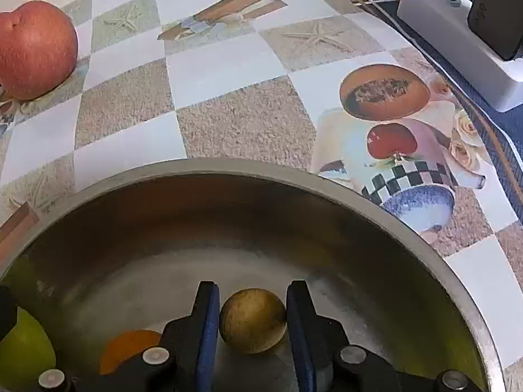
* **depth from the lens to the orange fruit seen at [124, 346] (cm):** 11.5
